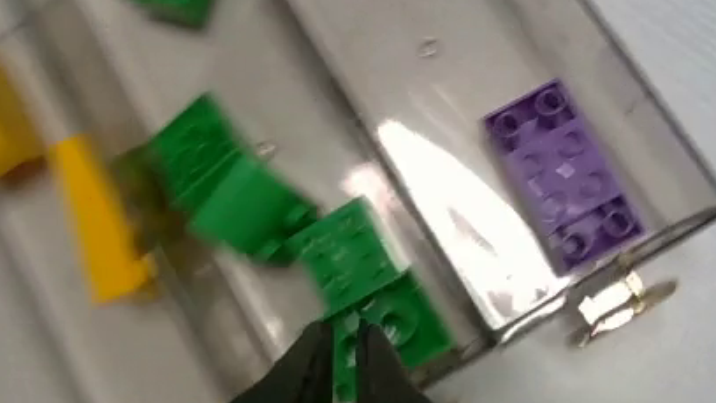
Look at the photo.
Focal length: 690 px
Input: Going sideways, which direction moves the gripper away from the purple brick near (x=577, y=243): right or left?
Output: left
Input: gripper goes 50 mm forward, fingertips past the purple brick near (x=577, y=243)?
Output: no
